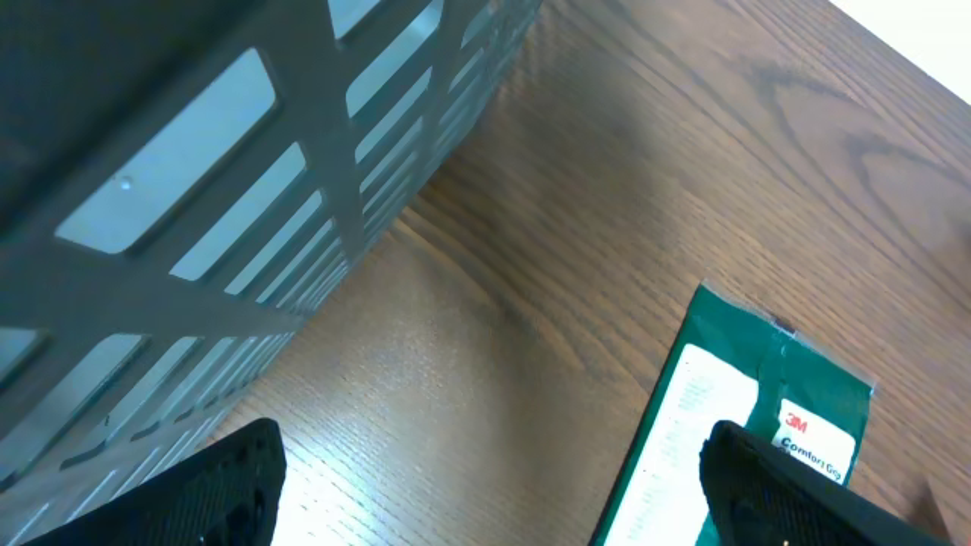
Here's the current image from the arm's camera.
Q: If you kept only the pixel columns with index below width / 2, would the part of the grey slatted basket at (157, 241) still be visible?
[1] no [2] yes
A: 2
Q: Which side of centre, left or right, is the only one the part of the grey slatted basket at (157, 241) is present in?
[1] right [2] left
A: 2
